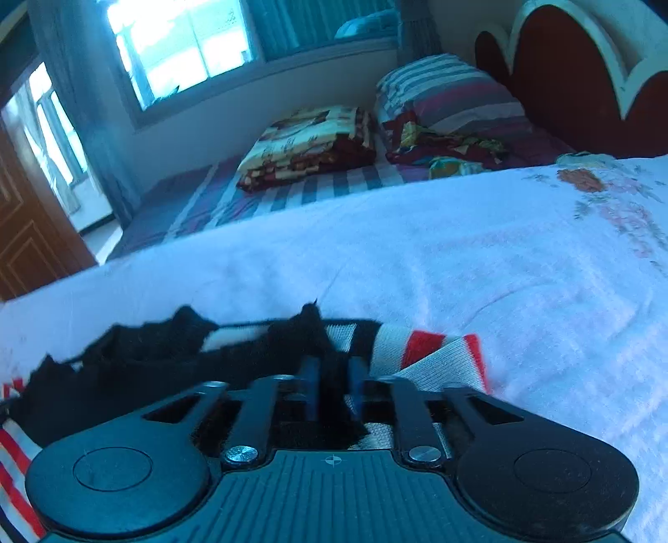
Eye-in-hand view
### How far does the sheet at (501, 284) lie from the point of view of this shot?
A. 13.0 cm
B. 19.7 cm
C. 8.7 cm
B.

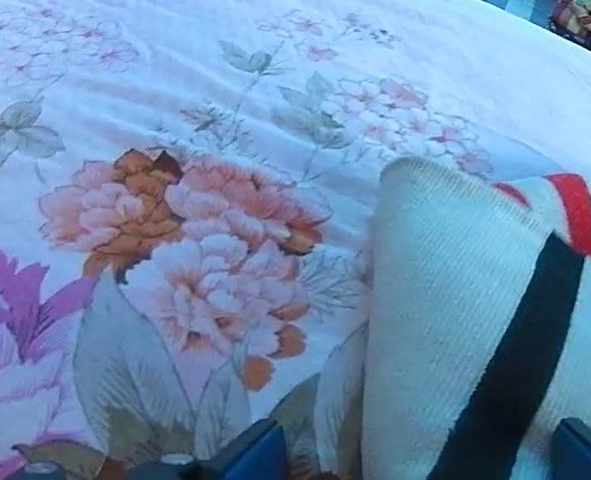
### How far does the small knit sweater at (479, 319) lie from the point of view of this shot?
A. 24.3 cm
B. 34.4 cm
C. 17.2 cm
C.

